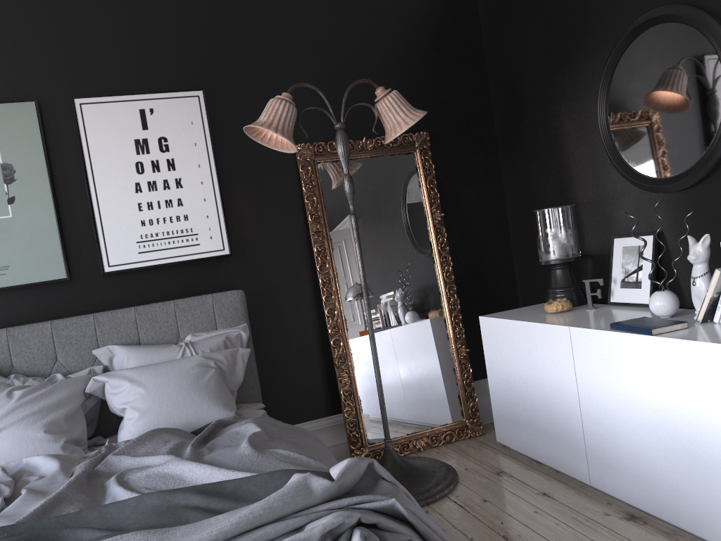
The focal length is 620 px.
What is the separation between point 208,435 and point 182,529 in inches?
45.7

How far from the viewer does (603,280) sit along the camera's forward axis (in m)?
3.86

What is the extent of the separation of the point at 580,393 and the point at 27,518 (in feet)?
8.24

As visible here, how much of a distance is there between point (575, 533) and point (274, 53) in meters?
3.37

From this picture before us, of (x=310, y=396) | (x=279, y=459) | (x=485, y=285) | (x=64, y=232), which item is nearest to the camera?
(x=279, y=459)

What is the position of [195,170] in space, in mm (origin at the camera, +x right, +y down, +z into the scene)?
(-1047, -711, 3959)

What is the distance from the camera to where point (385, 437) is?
3721mm

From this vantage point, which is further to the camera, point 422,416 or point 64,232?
point 422,416

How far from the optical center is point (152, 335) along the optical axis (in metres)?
3.76

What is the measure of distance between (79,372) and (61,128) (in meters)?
1.47

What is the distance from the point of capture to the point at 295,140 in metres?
4.22

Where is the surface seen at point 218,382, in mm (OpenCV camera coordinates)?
(-773, 544, 3400)

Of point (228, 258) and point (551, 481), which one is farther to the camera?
point (228, 258)

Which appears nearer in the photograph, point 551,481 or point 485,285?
point 551,481

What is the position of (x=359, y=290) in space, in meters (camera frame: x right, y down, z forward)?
(-0.01, 0.05, 4.25)

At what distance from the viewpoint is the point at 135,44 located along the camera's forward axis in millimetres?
3887

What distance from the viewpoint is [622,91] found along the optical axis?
135 inches

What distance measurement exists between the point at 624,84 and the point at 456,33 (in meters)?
1.59

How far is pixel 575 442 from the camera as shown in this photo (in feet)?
10.8

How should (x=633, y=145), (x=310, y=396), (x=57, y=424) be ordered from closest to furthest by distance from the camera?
(x=57, y=424) → (x=633, y=145) → (x=310, y=396)

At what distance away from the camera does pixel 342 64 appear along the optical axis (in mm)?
4320

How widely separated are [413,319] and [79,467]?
2403 millimetres

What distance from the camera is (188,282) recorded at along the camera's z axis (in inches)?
157
